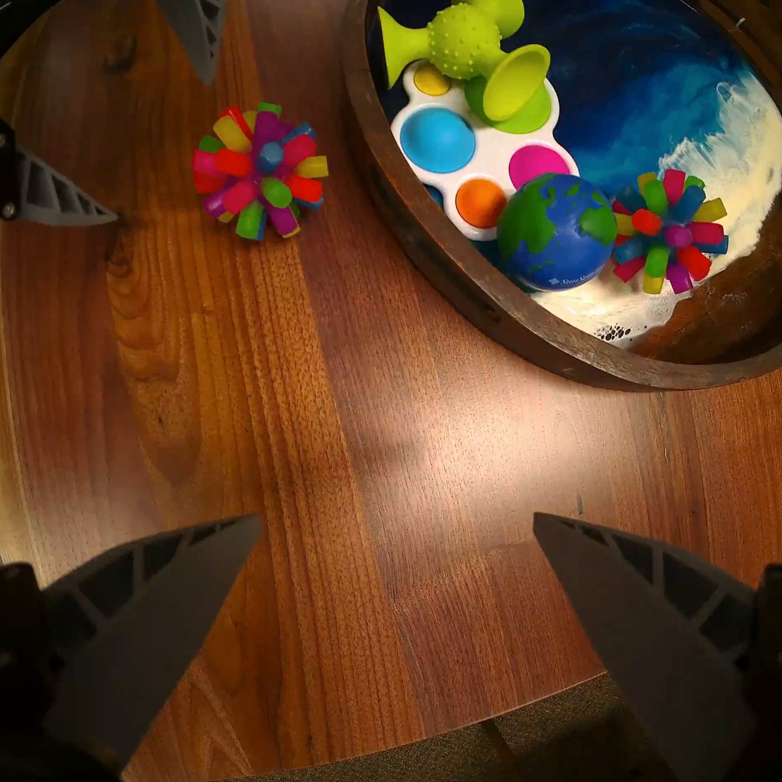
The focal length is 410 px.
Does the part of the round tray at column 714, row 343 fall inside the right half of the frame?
Yes
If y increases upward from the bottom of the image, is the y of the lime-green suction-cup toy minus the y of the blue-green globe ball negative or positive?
Positive
